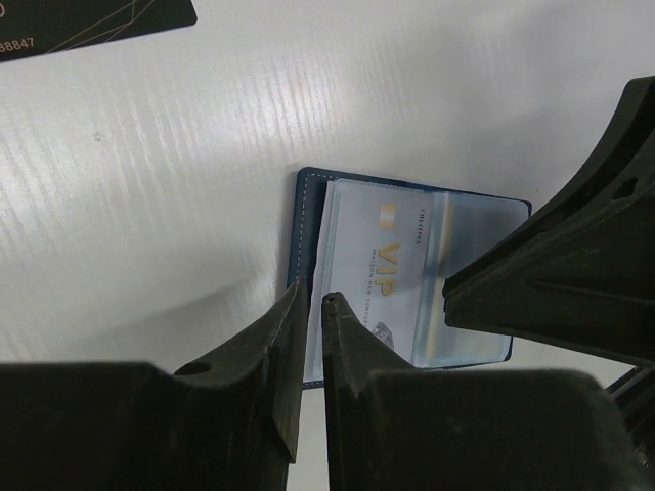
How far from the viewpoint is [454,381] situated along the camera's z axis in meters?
0.032

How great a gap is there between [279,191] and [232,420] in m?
0.138

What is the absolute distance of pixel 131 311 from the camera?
0.159 m

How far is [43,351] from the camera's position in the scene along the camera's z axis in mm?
147

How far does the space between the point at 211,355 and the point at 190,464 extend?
0.131ft

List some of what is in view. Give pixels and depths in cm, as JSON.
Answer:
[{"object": "black card", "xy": [92, 20], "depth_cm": 14.1}, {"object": "pale vip card", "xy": [384, 271], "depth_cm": 19.8}]

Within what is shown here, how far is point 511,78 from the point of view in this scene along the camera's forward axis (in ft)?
0.769

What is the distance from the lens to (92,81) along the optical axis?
0.471ft

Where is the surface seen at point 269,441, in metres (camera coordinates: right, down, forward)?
(-0.013, 0.040, 0.084)

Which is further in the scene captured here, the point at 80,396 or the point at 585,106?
the point at 585,106

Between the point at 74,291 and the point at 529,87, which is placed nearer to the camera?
the point at 74,291

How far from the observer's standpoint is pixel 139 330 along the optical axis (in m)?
0.162

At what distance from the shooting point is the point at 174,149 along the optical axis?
15.9 cm

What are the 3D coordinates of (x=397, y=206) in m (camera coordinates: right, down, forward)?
(0.033, -0.022, 0.198)

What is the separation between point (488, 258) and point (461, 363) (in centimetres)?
8.6

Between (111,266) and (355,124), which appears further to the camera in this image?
(355,124)

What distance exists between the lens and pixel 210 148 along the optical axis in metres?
0.165

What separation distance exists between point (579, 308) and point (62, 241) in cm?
19.9
